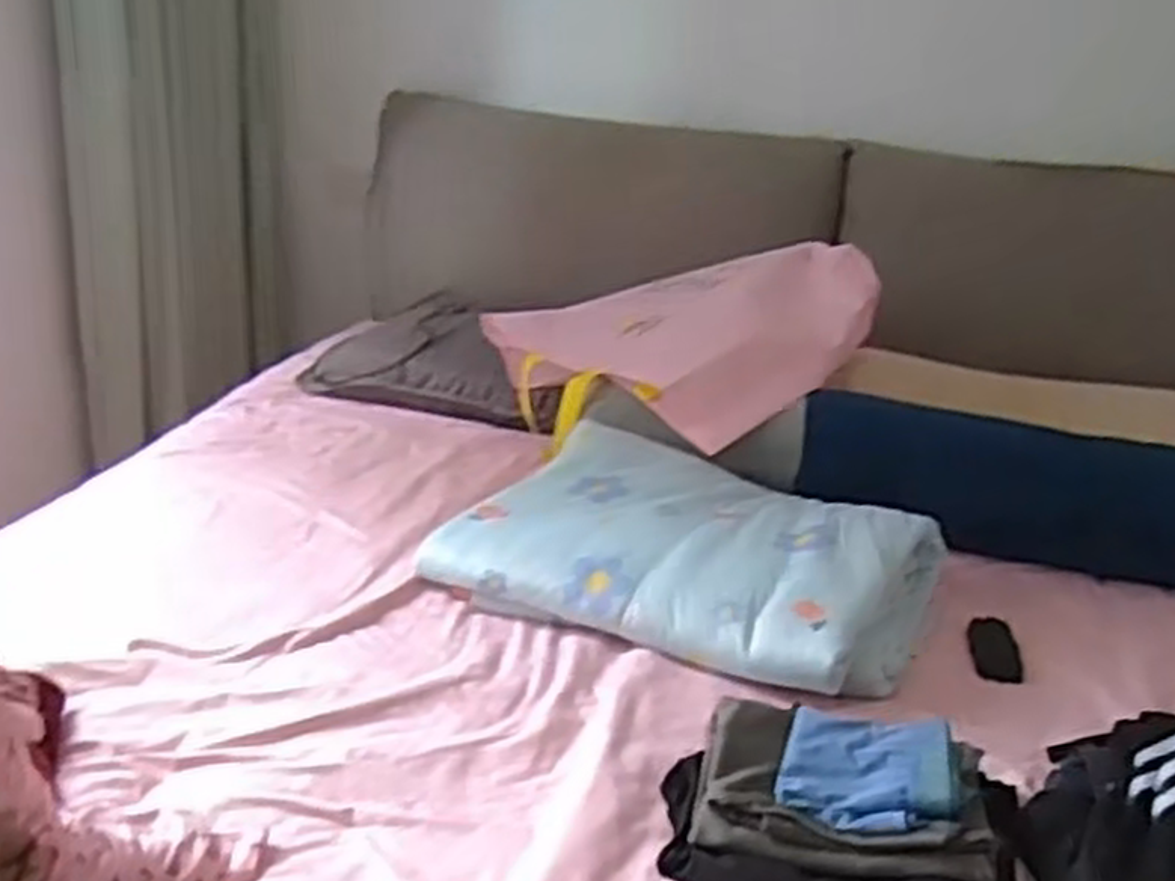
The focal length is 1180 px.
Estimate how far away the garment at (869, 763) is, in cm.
98.3
